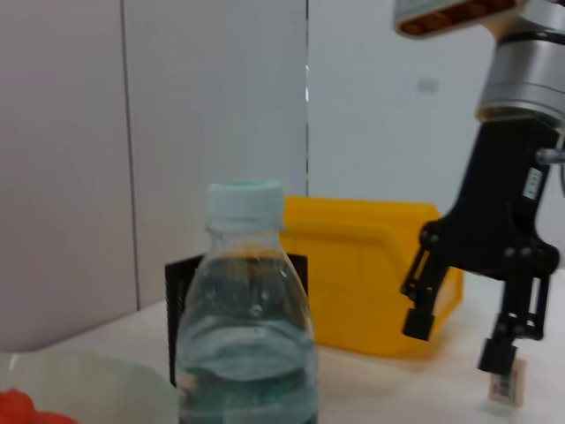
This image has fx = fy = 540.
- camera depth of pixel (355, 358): 466 millimeters.
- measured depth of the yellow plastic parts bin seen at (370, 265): 443 millimeters.
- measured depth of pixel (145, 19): 581 millimeters.
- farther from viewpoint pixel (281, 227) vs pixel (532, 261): Pixel (532, 261).
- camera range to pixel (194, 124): 659 millimeters.
